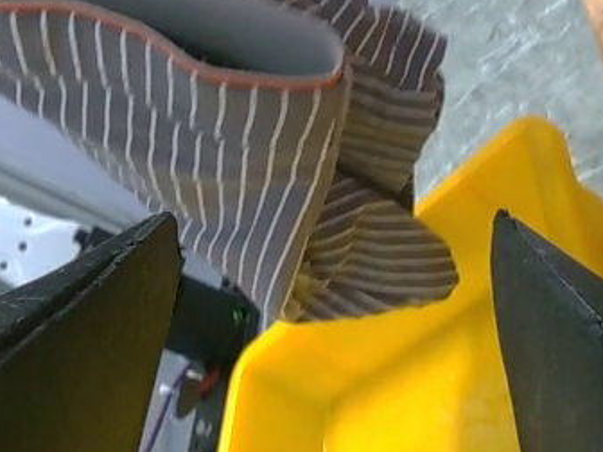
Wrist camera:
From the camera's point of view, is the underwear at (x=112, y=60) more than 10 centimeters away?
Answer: Yes.
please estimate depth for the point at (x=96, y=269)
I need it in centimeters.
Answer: I'd say 11 centimeters.
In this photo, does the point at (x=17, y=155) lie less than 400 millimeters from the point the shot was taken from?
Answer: No.
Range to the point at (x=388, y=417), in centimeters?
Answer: The camera is 38 centimeters from the point at (x=388, y=417).
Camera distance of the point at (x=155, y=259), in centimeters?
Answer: 14 centimeters, roughly.
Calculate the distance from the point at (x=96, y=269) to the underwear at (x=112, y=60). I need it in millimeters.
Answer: I get 77 millimeters.
